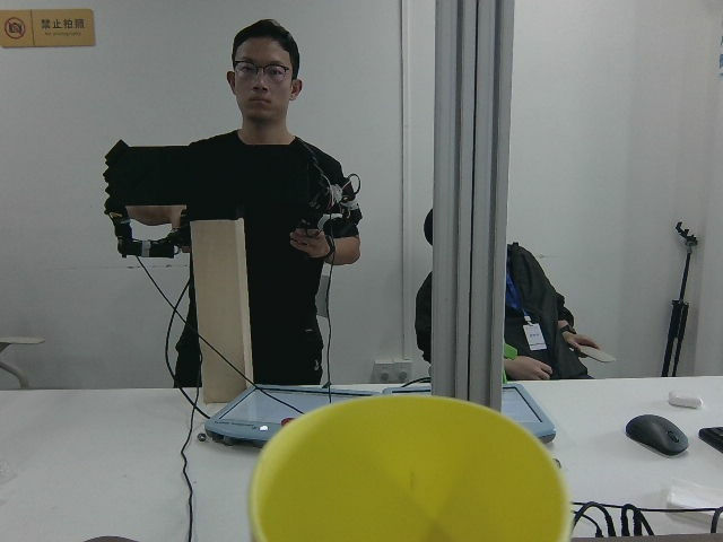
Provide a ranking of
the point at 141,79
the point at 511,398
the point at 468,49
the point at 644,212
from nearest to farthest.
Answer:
the point at 468,49 → the point at 511,398 → the point at 141,79 → the point at 644,212

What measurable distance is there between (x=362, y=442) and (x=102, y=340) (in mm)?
2563

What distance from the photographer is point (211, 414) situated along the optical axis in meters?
1.091

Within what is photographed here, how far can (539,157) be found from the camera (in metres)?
2.353

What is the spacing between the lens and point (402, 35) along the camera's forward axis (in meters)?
2.233

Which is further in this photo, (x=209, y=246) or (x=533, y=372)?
(x=533, y=372)

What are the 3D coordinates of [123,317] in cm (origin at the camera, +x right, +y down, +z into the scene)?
(-108.4, 19.9, 239.1)

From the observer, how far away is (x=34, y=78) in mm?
2184

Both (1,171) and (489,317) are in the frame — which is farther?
(1,171)

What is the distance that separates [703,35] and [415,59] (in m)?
1.264

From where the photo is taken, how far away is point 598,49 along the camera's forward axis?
7.484 ft

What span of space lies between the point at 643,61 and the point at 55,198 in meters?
2.633

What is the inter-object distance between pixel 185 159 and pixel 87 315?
1.647m

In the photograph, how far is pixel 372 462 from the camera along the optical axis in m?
0.150

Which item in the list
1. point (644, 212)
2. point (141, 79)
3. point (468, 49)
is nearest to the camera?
point (468, 49)

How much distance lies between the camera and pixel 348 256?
154.9cm

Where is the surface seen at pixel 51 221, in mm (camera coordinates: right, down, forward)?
(-1360, -229, 2296)

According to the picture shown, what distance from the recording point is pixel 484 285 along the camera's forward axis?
0.469m

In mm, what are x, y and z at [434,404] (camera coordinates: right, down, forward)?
(21, 38, 153)

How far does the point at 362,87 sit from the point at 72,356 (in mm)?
1784

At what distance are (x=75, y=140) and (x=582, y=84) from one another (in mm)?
2209

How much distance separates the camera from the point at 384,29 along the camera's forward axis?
2230 mm

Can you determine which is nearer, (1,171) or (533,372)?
(533,372)
